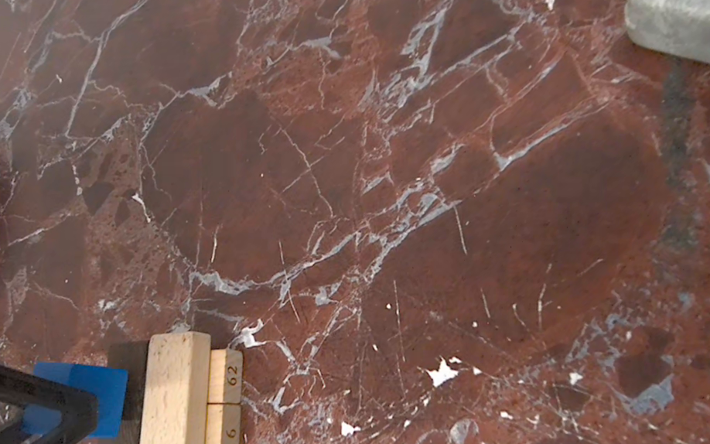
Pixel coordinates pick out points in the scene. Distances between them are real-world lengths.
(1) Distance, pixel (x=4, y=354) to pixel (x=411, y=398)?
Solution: About 12.0 in
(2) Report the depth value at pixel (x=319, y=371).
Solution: About 9.7 in
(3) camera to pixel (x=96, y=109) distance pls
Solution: About 15.4 in
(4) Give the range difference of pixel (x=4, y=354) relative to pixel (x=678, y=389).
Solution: About 6.9 in
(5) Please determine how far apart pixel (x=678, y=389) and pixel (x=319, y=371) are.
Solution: About 5.7 in
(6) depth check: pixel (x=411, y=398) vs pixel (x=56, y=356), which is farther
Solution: Pixel (x=56, y=356)
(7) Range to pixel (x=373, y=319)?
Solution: About 9.6 in
